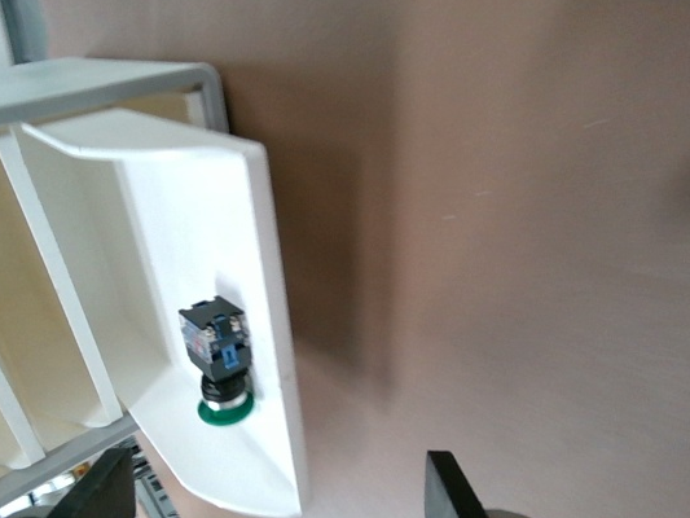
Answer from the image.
(1) Which direction along each gripper axis, and how far, to get the fingertips on the drawer at (269, 284)?
(A) 1.1 centimetres left, then 5.6 centimetres down, then 9.9 centimetres forward (B) 1.1 centimetres left, then 5.6 centimetres up, then 9.9 centimetres forward
Solution: (B) 1.1 centimetres left, then 5.6 centimetres up, then 9.9 centimetres forward
(2) Please report the left/right offset of the button at (219, 356) from the gripper.
(A) 5.2 centimetres left (B) 5.2 centimetres right
Solution: (A) 5.2 centimetres left
(3) What advance is still needed to bring the fingertips level with the button at (219, 356)?
(A) 17.9 centimetres (B) 38.3 centimetres
Solution: (A) 17.9 centimetres
